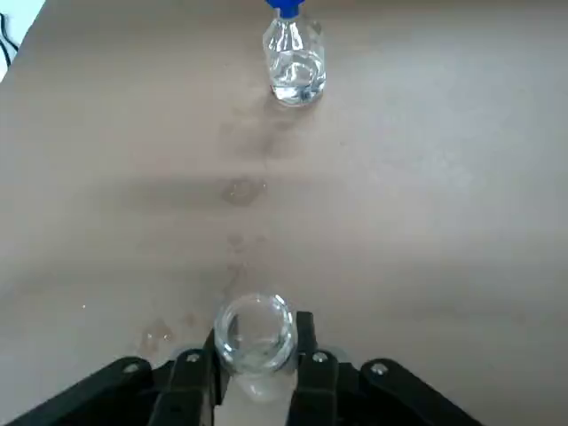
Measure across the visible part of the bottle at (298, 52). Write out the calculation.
Actual span ≈ 5.6 cm
Opposite edges: (265, 55), (324, 50)
Span in the image = √((324 - 265)² + (55 - 50)²) = 59 px
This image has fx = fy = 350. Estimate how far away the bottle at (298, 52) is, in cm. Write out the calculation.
Depth = focal length · actual span / span in the image = 350 · 5.6 / 59 = 33.2 cm
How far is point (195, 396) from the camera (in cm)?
8.5
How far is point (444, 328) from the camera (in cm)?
24.3
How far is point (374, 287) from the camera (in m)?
0.263
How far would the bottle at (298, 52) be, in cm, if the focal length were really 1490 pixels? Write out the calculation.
Depth = focal length · actual span / span in the image = 1490 · 5.6 / 59 = 141.4 cm
